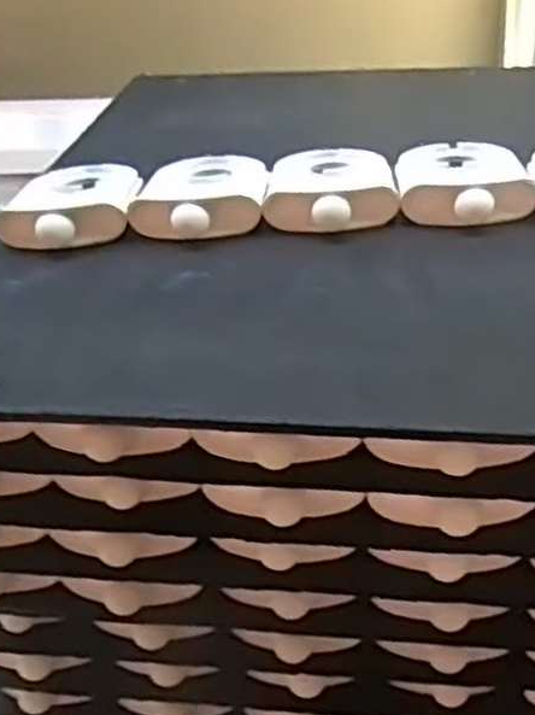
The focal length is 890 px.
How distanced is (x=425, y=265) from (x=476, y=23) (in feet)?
4.658

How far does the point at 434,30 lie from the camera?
5.342ft

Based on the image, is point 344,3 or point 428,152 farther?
point 344,3

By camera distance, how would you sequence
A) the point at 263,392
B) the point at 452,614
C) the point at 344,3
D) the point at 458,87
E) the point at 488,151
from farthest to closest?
the point at 344,3, the point at 458,87, the point at 488,151, the point at 452,614, the point at 263,392

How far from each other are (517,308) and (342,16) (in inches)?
58.32

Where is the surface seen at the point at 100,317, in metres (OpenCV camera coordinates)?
(-0.063, -0.015, 0.340)

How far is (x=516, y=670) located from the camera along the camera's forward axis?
353mm

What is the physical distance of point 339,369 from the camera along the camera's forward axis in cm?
29.9

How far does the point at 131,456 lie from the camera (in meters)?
0.305

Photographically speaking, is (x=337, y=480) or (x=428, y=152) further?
(x=428, y=152)

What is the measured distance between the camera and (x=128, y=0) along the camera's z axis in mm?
1973

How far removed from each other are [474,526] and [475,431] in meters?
0.045

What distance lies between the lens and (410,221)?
1.252ft

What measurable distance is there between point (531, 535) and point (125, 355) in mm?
153

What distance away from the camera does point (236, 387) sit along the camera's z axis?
29.8 cm

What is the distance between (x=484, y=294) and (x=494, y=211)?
0.182 ft

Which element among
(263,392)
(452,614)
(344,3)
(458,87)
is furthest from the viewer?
(344,3)

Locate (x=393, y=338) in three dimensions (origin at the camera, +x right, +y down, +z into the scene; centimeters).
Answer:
(4.4, -0.7, 31.0)

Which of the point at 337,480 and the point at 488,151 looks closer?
the point at 337,480

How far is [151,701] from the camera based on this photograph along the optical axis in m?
0.395

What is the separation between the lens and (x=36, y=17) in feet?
6.617

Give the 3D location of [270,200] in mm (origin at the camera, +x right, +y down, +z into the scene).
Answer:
(1, -67, 378)

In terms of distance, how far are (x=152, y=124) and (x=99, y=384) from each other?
268 millimetres
